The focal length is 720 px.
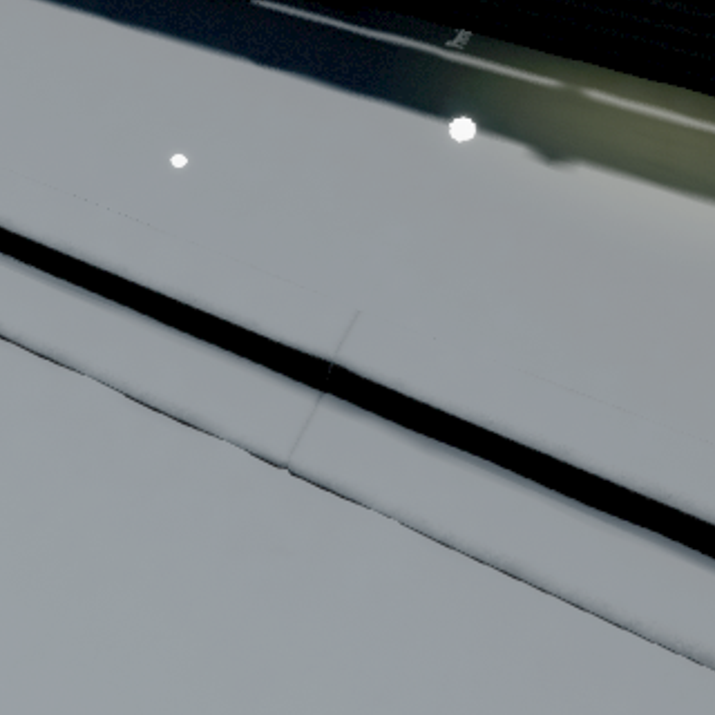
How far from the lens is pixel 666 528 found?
2.93 m

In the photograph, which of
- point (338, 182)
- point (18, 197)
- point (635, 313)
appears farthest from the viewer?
point (338, 182)

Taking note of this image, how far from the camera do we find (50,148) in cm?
356

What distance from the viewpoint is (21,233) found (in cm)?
305

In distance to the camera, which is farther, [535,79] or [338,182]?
[535,79]

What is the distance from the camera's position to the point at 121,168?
3.57 meters

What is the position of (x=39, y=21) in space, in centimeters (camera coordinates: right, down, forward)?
(-229, -244, 466)

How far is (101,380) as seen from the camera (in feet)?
9.40

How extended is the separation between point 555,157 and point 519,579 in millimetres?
2816

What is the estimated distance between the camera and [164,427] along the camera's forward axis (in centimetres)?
285

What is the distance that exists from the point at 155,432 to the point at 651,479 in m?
1.85

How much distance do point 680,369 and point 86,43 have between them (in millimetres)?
4066

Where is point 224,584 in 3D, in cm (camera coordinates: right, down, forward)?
(-47, 76, 246)

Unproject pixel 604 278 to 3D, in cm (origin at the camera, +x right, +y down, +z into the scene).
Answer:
(118, -41, 378)

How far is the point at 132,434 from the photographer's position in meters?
2.78

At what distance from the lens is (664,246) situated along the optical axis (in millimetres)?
4093

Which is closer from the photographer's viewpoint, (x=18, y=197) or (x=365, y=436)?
(x=365, y=436)

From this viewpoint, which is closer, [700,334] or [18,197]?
[18,197]

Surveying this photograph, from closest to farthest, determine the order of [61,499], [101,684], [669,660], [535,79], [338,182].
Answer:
[101,684]
[61,499]
[669,660]
[338,182]
[535,79]

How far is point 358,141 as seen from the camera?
4257mm

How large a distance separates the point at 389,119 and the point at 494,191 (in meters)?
0.89

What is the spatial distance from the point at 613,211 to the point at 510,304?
1.23m

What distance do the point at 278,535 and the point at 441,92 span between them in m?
3.55
